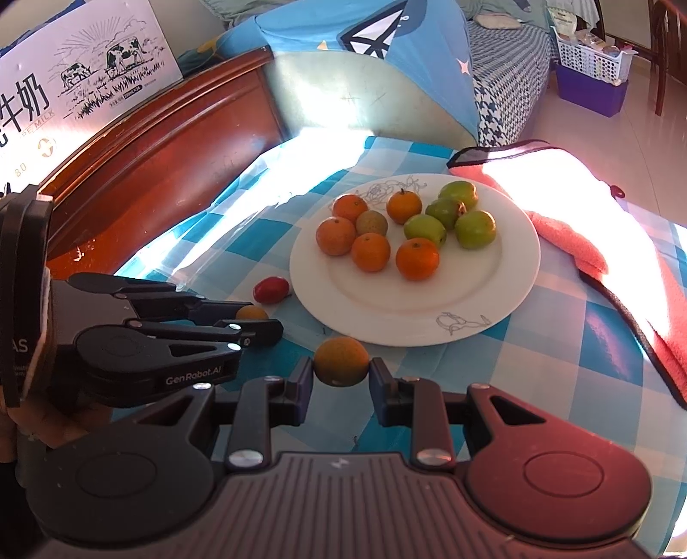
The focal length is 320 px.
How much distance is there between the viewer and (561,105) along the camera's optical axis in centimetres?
109.1

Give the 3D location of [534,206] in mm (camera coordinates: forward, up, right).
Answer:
(243, 75, 177)

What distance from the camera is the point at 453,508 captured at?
1.64 inches

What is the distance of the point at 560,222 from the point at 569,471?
242 millimetres

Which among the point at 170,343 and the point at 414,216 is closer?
the point at 170,343

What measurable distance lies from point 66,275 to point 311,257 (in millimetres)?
305

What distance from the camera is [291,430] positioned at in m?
0.184

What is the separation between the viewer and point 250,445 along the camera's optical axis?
6.1cm

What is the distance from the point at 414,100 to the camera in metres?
0.345

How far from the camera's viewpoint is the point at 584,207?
0.688 feet

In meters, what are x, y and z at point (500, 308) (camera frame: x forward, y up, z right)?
(0.184, -0.012, 0.102)

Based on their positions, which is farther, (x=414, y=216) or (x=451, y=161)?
(x=451, y=161)

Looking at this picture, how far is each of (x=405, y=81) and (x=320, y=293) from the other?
0.292 meters

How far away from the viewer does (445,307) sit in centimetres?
20.2

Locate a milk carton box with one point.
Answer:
(77,72)

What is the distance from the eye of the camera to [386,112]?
0.382 m

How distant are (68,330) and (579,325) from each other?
11.82 inches

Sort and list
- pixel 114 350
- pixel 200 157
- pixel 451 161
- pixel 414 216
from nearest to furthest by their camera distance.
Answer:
pixel 114 350
pixel 414 216
pixel 451 161
pixel 200 157
